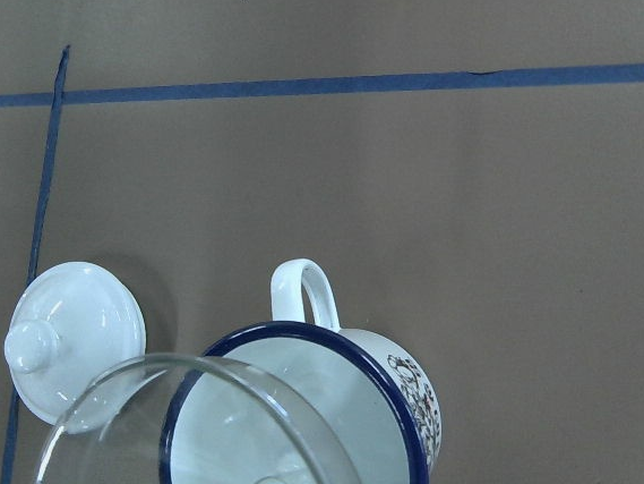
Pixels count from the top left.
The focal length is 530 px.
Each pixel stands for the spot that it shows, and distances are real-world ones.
Distance (the point at (224, 240), the point at (42, 409)) - 0.161 m.
more remote of the point at (224, 240) and the point at (408, 441) - The point at (224, 240).
nearer of the point at (518, 49) and the point at (42, 409) - The point at (518, 49).
real distance the point at (408, 387) to the point at (189, 405) - 0.094 m.
more remote of the point at (273, 35) and the point at (189, 405) - The point at (273, 35).
Distance (the point at (408, 441), the point at (518, 49)) - 0.212 m.
